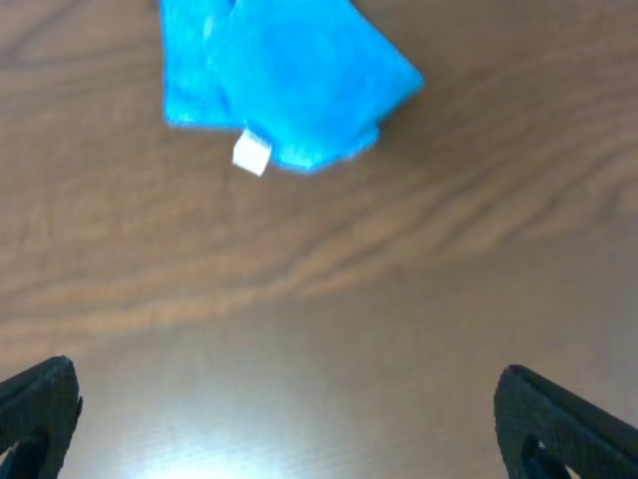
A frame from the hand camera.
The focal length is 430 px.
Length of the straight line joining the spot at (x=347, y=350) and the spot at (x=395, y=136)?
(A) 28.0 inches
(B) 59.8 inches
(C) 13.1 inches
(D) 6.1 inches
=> D
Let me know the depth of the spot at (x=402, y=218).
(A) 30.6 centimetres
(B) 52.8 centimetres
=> A
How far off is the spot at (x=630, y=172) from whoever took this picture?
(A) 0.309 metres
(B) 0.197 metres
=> A
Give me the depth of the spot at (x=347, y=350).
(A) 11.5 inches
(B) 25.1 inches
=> A
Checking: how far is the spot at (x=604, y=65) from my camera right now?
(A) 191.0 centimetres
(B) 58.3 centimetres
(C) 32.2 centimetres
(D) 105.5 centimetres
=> C
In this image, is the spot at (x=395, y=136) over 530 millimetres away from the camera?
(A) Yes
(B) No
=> B
